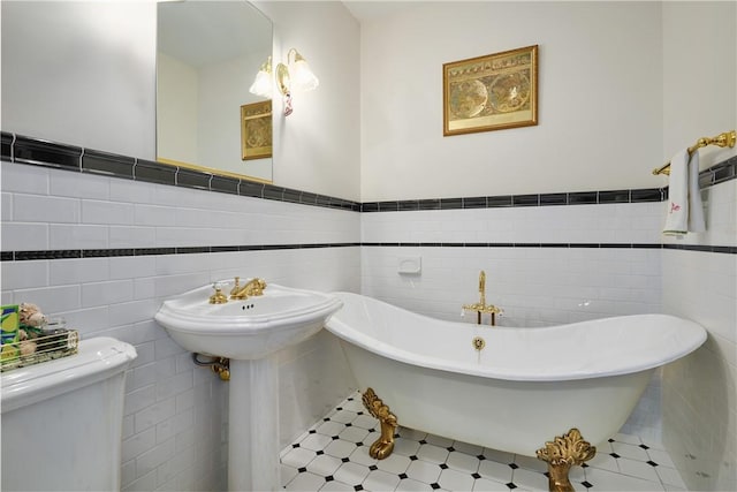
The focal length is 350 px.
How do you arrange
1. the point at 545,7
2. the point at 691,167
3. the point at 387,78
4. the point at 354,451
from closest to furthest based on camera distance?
the point at 691,167 → the point at 354,451 → the point at 545,7 → the point at 387,78

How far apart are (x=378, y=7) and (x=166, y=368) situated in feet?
8.88

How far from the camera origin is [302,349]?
2053 mm

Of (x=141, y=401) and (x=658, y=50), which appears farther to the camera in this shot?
(x=658, y=50)

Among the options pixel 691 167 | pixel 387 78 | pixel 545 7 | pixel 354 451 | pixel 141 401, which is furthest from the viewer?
pixel 387 78

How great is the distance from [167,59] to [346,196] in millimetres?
1411

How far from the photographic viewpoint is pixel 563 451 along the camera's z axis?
1.45m

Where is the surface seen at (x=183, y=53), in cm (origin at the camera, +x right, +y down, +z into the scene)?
(-77, -80, 143)

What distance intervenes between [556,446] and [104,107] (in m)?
2.13

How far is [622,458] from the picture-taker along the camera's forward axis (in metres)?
1.80

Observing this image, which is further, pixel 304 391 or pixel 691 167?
pixel 304 391

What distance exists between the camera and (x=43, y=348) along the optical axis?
33.1 inches

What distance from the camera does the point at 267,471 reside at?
1346 mm

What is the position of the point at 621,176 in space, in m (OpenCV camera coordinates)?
(1.52, -0.42, 2.08)

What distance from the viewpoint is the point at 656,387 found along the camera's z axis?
204cm

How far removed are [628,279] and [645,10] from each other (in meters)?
1.56

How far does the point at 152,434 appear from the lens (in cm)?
126

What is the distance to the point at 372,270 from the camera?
2723 mm

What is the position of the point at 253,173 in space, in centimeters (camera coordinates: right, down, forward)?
(-59, -37, 177)

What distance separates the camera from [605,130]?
83.0 inches

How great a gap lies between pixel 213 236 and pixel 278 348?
60cm

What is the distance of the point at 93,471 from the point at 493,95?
2666 mm
